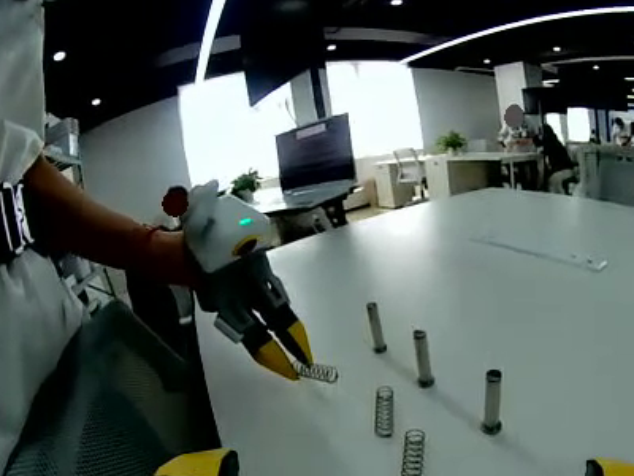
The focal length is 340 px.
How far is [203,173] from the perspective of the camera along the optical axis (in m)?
4.061

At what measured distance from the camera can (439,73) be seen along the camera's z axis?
5.081m

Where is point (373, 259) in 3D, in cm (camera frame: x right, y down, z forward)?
(11.2, 4.3, 66.5)

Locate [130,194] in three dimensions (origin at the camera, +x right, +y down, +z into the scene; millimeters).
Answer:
(-2324, -626, 3704)

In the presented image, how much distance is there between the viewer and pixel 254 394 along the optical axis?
33.5cm

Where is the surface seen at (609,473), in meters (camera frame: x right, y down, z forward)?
(0.073, 0.059, 0.045)

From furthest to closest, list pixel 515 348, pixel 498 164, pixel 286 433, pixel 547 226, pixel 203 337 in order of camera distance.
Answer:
pixel 498 164 > pixel 547 226 > pixel 203 337 > pixel 515 348 > pixel 286 433

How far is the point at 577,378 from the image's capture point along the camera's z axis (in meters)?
0.218

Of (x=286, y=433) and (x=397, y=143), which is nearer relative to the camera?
(x=286, y=433)

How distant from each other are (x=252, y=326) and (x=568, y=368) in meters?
0.308

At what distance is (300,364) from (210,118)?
4293mm

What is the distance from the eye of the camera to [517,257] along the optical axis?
0.515 meters

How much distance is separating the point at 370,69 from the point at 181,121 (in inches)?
110.14

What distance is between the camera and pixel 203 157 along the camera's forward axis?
4.039 meters

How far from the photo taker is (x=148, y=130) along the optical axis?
3.727m

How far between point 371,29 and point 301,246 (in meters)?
4.085

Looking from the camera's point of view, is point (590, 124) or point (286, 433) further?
point (590, 124)

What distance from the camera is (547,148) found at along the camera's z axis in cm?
326.7

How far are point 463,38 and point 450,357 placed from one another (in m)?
4.887

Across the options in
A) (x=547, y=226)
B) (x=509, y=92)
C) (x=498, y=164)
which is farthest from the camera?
(x=509, y=92)

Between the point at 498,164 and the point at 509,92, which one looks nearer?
the point at 498,164

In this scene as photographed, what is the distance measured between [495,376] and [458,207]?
876 millimetres

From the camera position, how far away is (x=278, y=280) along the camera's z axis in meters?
0.349
